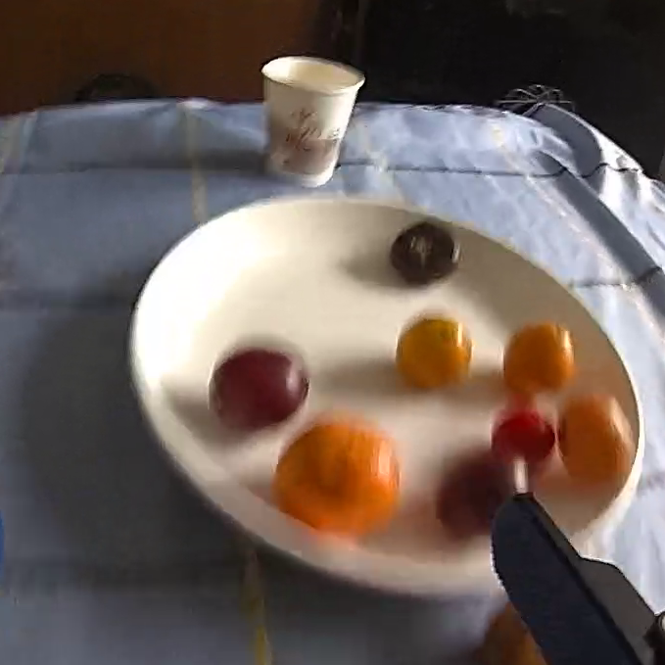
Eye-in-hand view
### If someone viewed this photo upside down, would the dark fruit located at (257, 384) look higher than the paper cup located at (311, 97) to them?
Yes.

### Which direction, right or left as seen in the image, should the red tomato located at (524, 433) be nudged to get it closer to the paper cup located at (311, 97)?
Left.

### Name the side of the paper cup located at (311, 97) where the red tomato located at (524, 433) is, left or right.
Right.

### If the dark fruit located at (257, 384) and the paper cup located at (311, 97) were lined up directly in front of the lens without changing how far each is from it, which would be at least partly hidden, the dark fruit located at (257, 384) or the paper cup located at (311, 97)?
The paper cup.

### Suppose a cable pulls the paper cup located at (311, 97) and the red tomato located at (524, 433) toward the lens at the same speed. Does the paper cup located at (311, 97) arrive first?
No.

